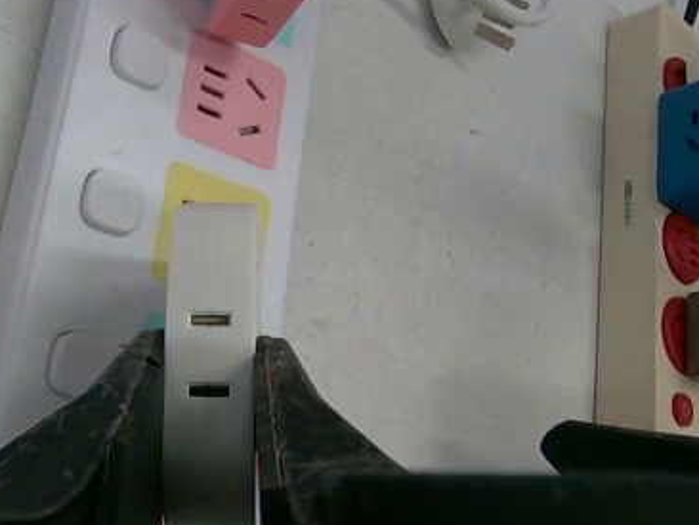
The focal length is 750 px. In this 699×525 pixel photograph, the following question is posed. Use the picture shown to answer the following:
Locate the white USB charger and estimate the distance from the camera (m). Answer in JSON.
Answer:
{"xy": [214, 260], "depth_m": 0.136}

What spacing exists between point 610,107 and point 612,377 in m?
0.15

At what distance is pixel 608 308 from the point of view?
0.38 meters

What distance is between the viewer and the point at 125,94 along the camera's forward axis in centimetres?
19.2

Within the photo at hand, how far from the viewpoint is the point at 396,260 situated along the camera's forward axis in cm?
29.6

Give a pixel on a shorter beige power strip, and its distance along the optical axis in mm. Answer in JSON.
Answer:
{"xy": [627, 205], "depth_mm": 395}

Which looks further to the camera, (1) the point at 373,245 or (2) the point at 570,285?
(2) the point at 570,285

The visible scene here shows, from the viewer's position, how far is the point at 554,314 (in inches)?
14.29

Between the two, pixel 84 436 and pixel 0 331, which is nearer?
pixel 84 436

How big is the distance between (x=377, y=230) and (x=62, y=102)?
0.14 metres

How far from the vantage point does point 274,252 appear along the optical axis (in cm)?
22.0

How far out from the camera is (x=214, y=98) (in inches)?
8.35

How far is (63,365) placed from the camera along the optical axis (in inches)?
6.78

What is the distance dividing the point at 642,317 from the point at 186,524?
304mm

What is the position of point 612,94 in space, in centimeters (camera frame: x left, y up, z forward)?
(-13.9, 9.0, 42.5)

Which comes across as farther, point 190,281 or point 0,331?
point 0,331

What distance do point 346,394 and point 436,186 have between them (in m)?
0.10

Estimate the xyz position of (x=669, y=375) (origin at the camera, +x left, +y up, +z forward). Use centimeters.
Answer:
(-14.5, -5.2, 36.5)

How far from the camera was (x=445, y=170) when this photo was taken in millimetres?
326
